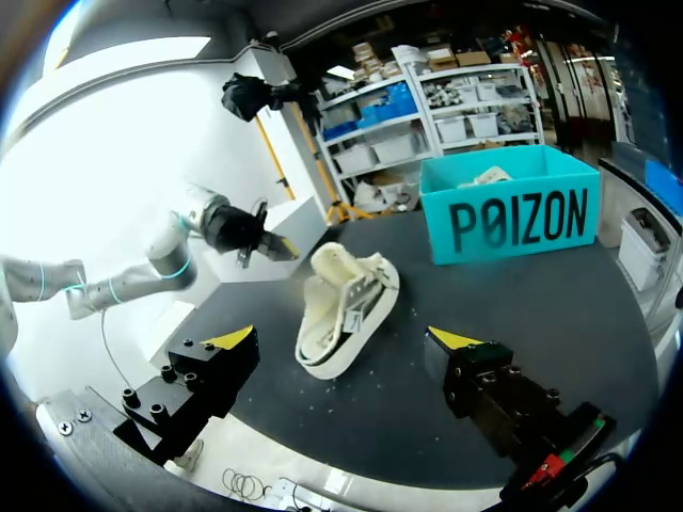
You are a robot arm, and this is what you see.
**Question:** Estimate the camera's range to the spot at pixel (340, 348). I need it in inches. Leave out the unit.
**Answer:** 12.3

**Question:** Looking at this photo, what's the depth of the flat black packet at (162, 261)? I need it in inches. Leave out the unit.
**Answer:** not in frame

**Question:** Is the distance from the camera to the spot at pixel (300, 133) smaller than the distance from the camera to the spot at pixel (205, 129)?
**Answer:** no

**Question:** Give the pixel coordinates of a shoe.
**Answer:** (347, 298)

